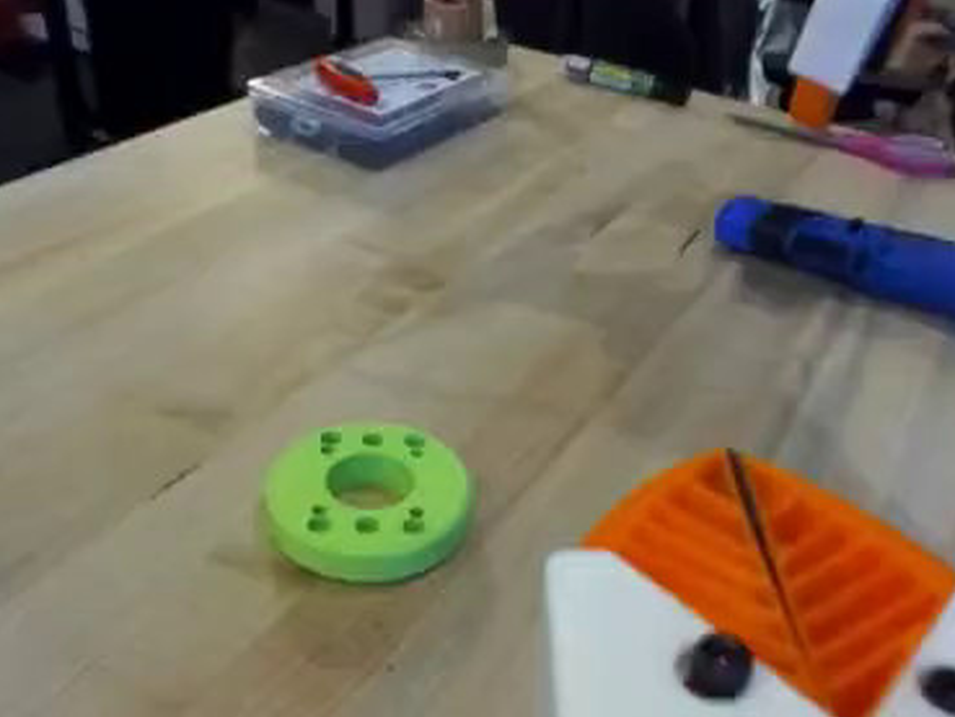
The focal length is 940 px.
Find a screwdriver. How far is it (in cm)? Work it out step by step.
Location: (870, 252)
Opposite edges: (883, 302), (902, 232)
Apparent size = √((902 - 883)² + (302 - 232)²) = 73 px
True size ≈ 4.5 cm
Distance from the camera = focal length · true size / apparent size = 940 · 4.5 / 73 = 57.9 cm
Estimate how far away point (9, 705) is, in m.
0.329
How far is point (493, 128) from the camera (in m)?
0.821
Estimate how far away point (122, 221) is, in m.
0.625
